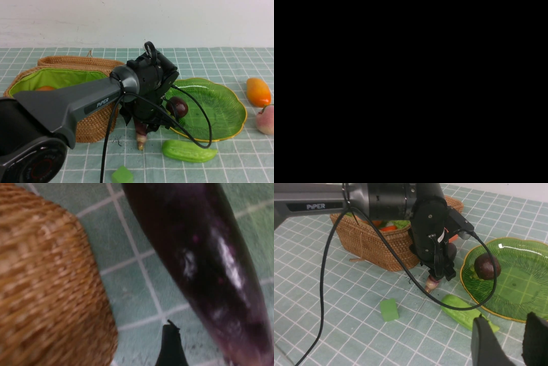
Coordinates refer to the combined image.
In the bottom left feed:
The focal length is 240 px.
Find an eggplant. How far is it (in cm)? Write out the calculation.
Position in the image: (202, 263)
Edge pixels: (179, 288), (250, 255)
Apparent size = √((250 - 179)² + (288 - 255)²) = 78 px
Physical size ≈ 3.6 cm
Distance from the camera = focal length × physical size / apparent size = 240 × 3.6 / 78 = 11.1 cm
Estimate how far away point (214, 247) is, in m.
0.105
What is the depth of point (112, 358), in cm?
15.4
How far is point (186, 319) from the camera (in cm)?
15.1
